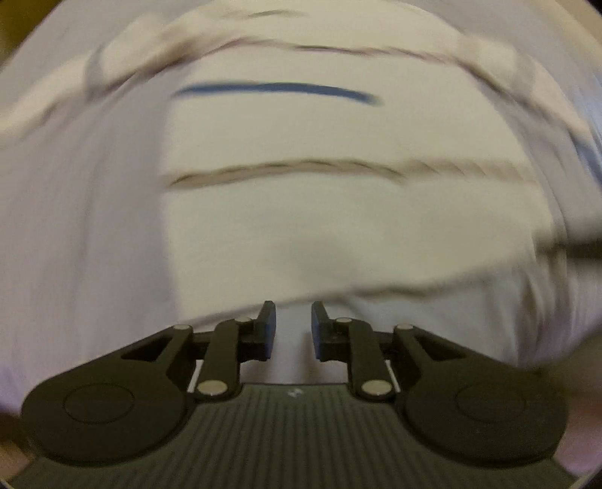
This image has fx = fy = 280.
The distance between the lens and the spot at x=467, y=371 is 6.2 cm.
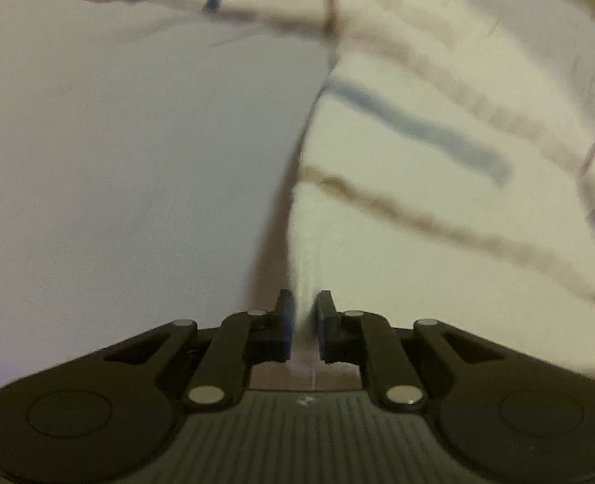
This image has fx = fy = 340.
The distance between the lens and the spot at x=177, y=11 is 28.5 cm.
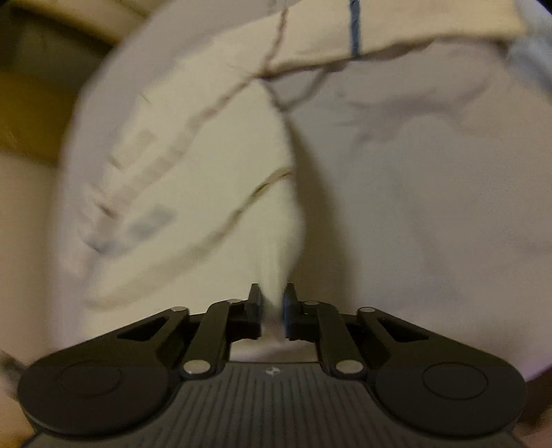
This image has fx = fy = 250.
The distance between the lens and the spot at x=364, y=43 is 24.5 cm.
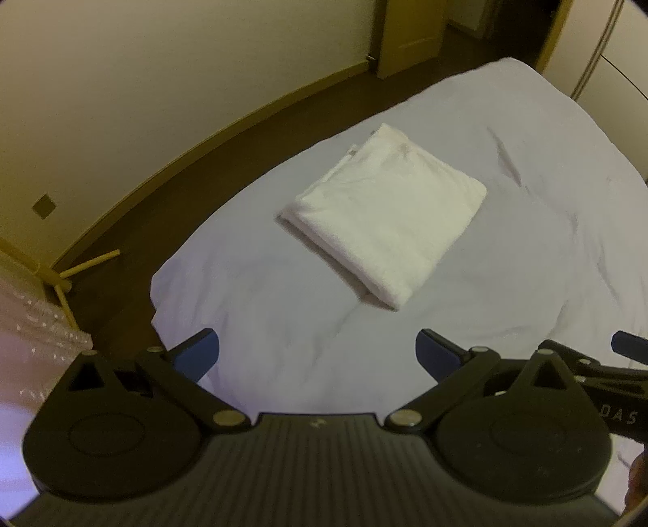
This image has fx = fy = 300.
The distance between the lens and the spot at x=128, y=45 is 76.1 cm.
